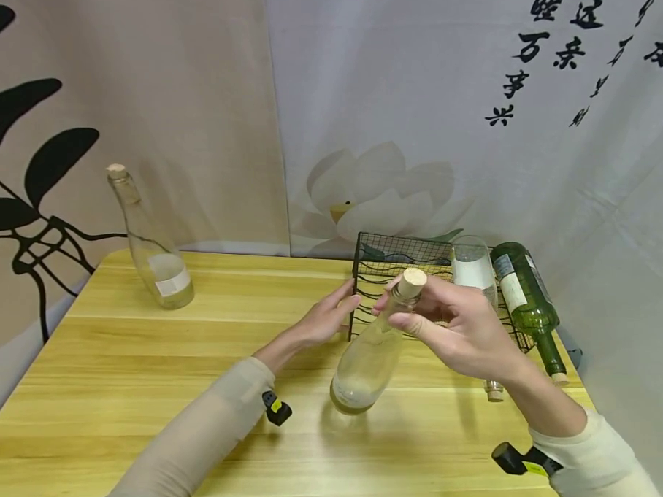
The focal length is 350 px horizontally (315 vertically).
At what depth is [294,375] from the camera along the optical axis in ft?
2.083

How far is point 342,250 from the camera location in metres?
0.828

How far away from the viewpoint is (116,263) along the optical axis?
2.560 ft

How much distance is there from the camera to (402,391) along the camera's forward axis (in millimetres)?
620

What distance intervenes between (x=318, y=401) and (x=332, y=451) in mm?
85

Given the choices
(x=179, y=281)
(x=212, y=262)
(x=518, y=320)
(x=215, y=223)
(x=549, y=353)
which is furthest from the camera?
(x=212, y=262)

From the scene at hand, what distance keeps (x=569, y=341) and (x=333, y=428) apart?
21.94 inches

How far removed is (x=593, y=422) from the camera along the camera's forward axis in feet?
1.027

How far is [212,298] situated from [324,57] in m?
0.533

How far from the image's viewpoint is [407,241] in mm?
728

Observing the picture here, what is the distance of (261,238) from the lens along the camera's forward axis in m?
0.796

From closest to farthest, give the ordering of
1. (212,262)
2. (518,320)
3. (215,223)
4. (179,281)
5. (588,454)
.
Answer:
(588,454), (518,320), (179,281), (215,223), (212,262)

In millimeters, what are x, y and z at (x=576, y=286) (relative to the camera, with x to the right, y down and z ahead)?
(521, 89, 696)

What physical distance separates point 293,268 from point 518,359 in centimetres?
58.3

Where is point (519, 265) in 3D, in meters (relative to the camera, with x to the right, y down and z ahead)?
(0.396, 0.041, 0.700)

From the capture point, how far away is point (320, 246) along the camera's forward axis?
32.40 inches

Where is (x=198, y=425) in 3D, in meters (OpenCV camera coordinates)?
(-0.150, 0.225, 0.413)

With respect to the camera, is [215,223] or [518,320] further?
[215,223]

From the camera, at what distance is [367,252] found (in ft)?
2.422

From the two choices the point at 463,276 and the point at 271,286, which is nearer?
the point at 463,276

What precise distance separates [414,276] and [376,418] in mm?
401

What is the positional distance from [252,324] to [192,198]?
294 millimetres

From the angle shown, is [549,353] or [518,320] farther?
[518,320]
